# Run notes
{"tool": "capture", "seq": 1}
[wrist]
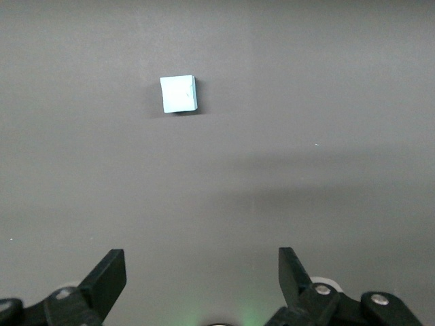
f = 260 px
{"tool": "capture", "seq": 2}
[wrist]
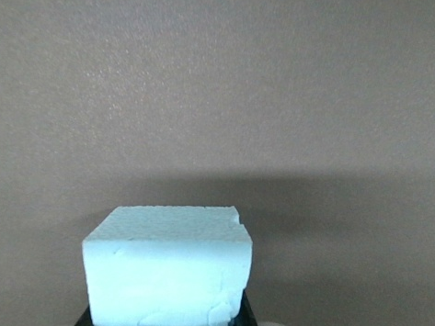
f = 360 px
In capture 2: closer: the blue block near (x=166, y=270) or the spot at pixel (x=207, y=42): the blue block near (x=166, y=270)
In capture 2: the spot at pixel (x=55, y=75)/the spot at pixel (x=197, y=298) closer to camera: the spot at pixel (x=197, y=298)
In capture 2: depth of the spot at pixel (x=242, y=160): 176 mm
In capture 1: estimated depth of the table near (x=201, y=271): 640 mm
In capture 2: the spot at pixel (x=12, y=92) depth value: 168 mm
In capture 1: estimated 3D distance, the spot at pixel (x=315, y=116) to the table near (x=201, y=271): 444 mm
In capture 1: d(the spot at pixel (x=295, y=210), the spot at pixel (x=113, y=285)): 519 mm
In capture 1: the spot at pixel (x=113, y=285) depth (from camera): 136 mm
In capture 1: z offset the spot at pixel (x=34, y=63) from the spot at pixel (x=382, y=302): 420 mm
